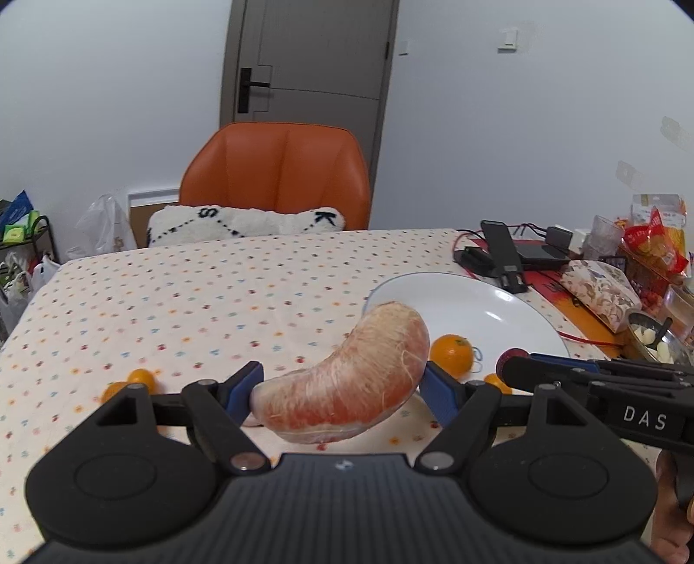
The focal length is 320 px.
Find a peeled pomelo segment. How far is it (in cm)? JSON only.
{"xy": [333, 400], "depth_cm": 11.7}
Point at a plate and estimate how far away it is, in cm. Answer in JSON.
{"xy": [463, 306], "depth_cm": 34.3}
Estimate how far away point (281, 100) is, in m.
1.392
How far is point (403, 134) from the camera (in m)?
1.497
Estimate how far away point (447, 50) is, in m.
1.070
